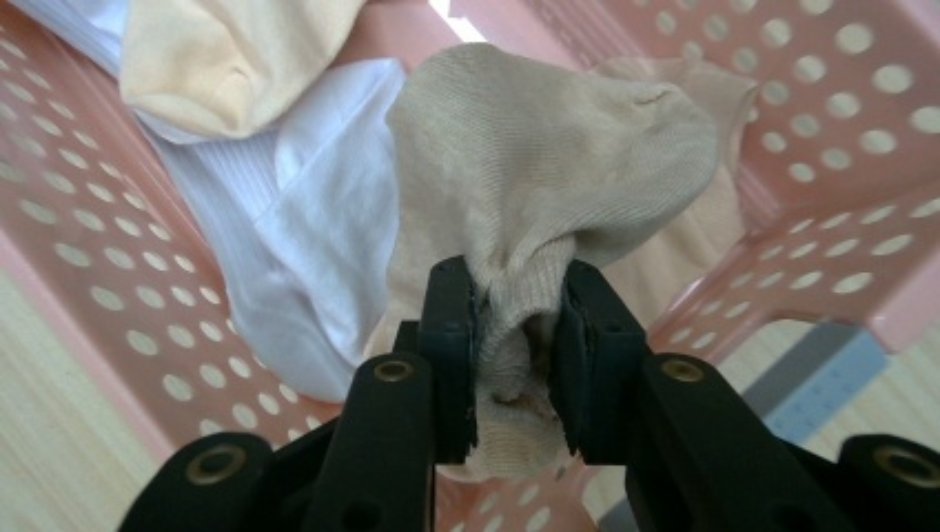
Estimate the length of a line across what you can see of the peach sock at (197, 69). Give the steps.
Physical span ≈ 7.0 cm
Opposite edges: (120, 69), (322, 69)
Span in the image = 322 - 120 = 202 px
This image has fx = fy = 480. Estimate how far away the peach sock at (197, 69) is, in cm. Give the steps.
Distance = focal length * physical span / span in the image = 480 * 7.0 / 202 = 16.6 cm
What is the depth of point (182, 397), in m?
0.12
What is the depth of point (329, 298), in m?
0.17
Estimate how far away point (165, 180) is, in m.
0.19
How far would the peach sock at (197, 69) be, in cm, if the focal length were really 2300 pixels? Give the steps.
Distance = focal length * physical span / span in the image = 2300 * 7.0 / 202 = 79.7 cm
